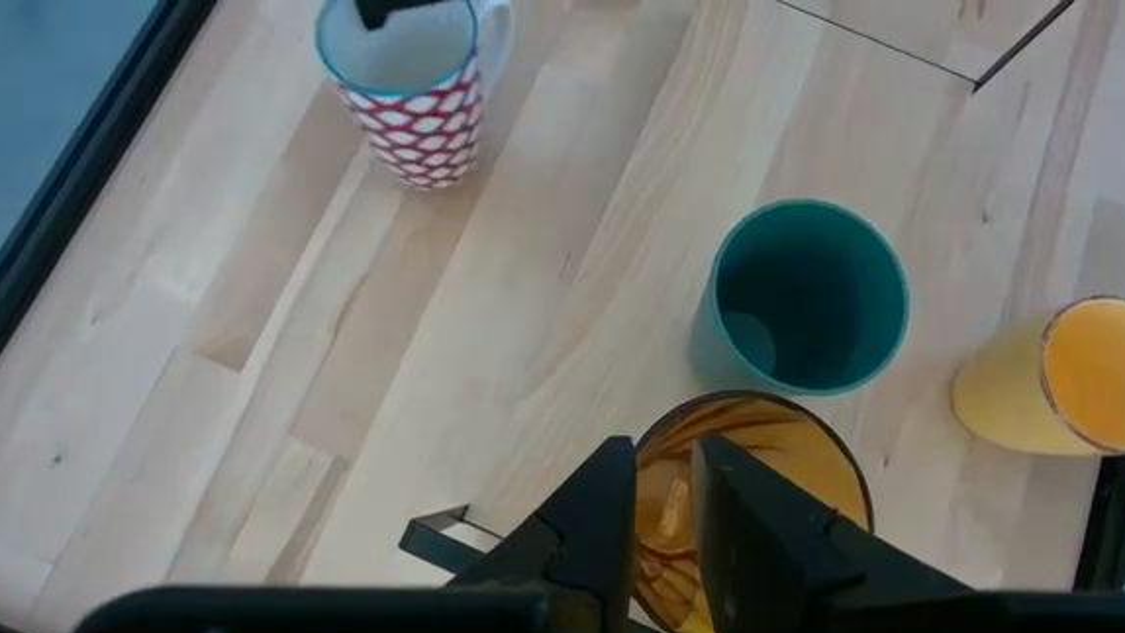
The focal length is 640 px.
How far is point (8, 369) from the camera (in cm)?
40.6
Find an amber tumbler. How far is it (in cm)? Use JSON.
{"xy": [755, 420], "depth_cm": 25.0}
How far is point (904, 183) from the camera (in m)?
0.463
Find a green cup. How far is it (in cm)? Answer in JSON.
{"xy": [798, 324], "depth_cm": 36.6}
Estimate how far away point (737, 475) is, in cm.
8.8
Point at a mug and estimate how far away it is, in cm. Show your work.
Position in the image: (1078, 385)
Edges: (1074, 302), (1074, 455)
Size in the image = 455 − 302 = 153 px
Real size ≈ 8.5 cm
Distance from the camera = focal length × real size / size in the image = 640 × 8.5 / 153 = 35.6 cm
